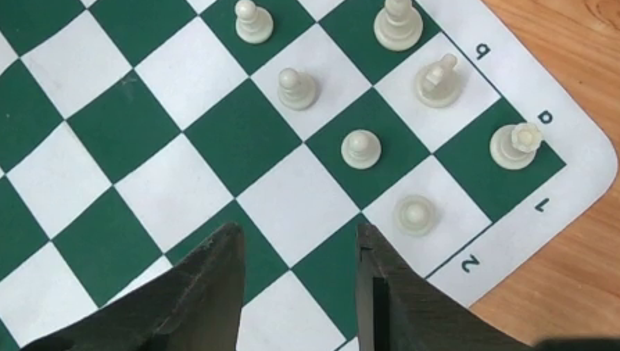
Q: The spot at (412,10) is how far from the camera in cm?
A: Looks like 23.8 centimetres.
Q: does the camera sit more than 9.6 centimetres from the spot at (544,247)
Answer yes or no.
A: Yes
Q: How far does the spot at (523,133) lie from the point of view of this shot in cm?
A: Somewhere near 21.4 centimetres.
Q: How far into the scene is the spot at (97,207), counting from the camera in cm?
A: Looks like 25.7 centimetres.
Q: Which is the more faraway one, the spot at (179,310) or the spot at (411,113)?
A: The more distant is the spot at (411,113).
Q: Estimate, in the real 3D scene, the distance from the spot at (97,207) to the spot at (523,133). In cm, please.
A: Somewhere around 17.5 centimetres.
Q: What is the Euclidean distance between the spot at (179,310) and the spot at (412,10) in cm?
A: Estimated: 18.1 centimetres.
